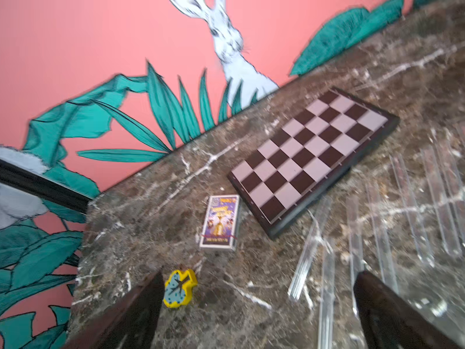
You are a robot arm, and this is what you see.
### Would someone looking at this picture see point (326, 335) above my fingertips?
No

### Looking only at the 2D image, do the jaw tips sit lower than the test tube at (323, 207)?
Yes

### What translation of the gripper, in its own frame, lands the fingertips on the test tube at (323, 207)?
Right 4.3 inches, then down 4.2 inches, then forward 7.6 inches

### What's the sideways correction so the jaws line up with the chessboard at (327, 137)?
Right 5.0 inches

